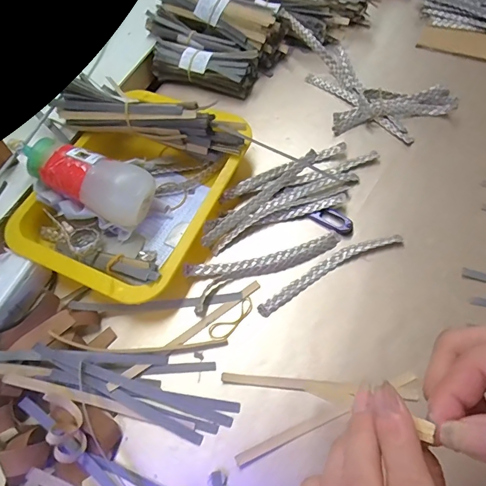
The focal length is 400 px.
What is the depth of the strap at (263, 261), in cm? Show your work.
Edge pixels: (184, 274), (340, 240)
Actual size ≈ 16.9 cm
Size in the image = √((340 − 184)² + (274 − 240)²) = 160 px
Depth = focal length × actual size ÷ size in the image = 400 × 16.9 ÷ 160 = 42.2 cm
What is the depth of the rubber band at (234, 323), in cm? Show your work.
Edge pixels: (210, 337), (252, 304)
Actual size ≈ 5.4 cm
Size in the image = √((252 − 210)² + (337 − 304)²) = 53 px
Depth = focal length × actual size ÷ size in the image = 400 × 5.4 ÷ 53 = 40.8 cm
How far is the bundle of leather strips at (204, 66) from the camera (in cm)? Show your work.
Edge pixels: (152, 64), (257, 77)
Actual size ≈ 15.0 cm
Size in the image = √((257 − 152)² + (77 − 64)²) = 106 px
Depth = focal length × actual size ÷ size in the image = 400 × 15.0 ÷ 106 = 56.6 cm
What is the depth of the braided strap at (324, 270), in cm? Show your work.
Edge pixels: (258, 312), (399, 235)
Actual size ≈ 16.7 cm
Size in the image = √((399 − 258)² + (312 − 235)²) = 161 px
Depth = focal length × actual size ÷ size in the image = 400 × 16.7 ÷ 161 = 41.5 cm
